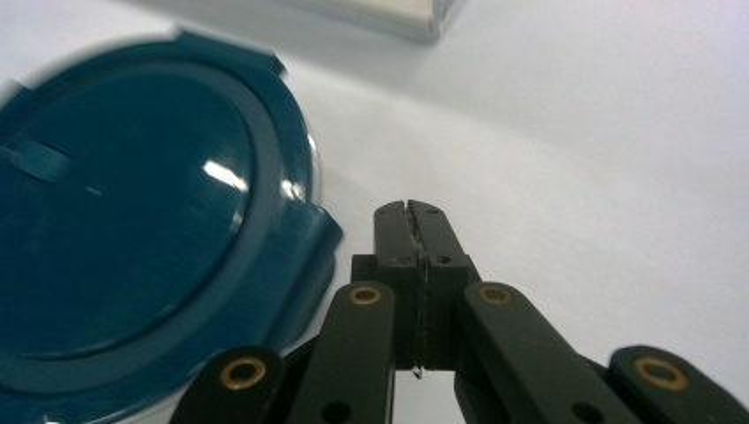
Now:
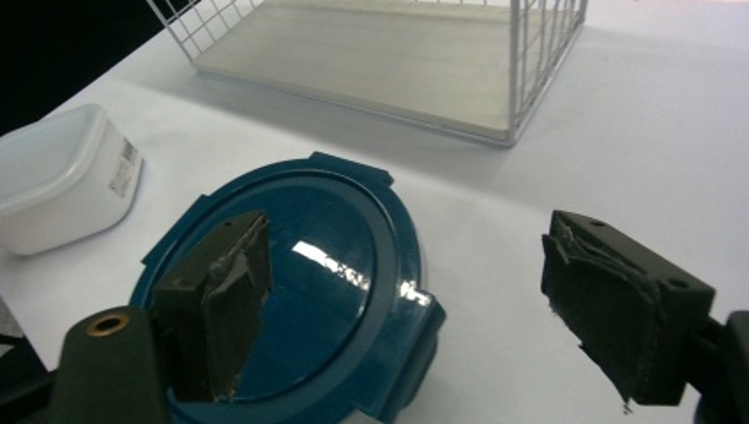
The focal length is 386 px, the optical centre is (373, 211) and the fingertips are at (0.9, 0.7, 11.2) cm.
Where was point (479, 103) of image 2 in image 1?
out of view
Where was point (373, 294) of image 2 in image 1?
[250, 209]
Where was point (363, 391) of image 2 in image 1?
[228, 334]
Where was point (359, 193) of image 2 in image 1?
[237, 83]
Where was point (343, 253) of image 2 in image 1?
[212, 157]
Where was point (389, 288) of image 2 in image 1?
[270, 202]
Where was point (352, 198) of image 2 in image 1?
[227, 90]
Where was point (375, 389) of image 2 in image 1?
[246, 329]
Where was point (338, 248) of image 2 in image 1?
[206, 150]
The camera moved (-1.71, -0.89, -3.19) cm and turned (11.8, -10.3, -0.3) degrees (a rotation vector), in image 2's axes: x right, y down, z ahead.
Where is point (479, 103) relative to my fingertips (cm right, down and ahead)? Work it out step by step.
Match in image 1: out of view, so can't triangulate
Depth ≈ 28.9 cm
Right of the camera = (x − centre x) × depth / focal length = (479 − 373) × 28.9 / 386 = 7.9 cm
Down from the camera = (y − centre y) × depth / focal length = (103 − 211) × 28.9 / 386 = -8.1 cm
From the fingertips = (right, down, depth) − fingertips = (7.9, -8.1, 28.9) − (0.9, 0.7, 11.2) = (7.0, -8.8, 17.7) cm
Between the fingers? no
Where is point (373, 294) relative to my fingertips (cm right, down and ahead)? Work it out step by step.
Match in image 1: (250, 209)
Lens distortion: small
With the camera's turn undone = (250, 209) rotated by (-11.8, 10.3, 0.3) degrees = (321, 288)
Shift in x = 321 − 373 = -52 px
Pixels from centre = 321 − 373 = -52 px
Depth = (focal length × move right − pixels from centre × move ahead) / shift = (386 × (-1.71) − (-52) × (-3.19)) / (-52) = (-660.06 − 165.88) / (-52) = -825.94 / (-52) = 15.9 cm
Right of the camera = (x − centre x) × depth / focal length = (373 − 373) × 15.9 / 386 = 0.0 cm
Down from the camera = (y − centre y) × depth / focal length = (294 − 211) × 15.9 / 386 = 3.4 cm
From the fingertips = (right, down, depth) − fingertips = (0.0, 3.4, 15.9) − (0.9, 0.7, 11.2) = (-0.9, 2.7, 4.7) cm
Between the fingers? no
